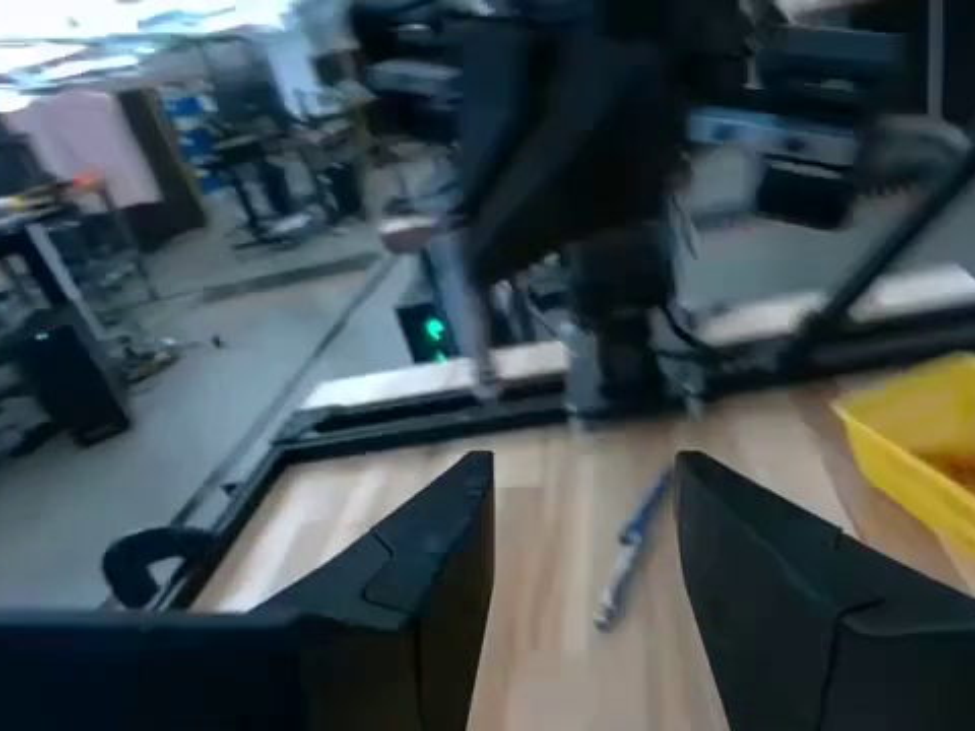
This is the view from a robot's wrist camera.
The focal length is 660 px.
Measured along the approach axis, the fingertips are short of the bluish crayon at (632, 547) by 29.0 centimeters.
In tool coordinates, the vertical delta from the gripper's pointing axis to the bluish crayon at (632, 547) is 21.4 centimeters down.
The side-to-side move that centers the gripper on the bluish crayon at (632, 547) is 5.8 centimeters right.
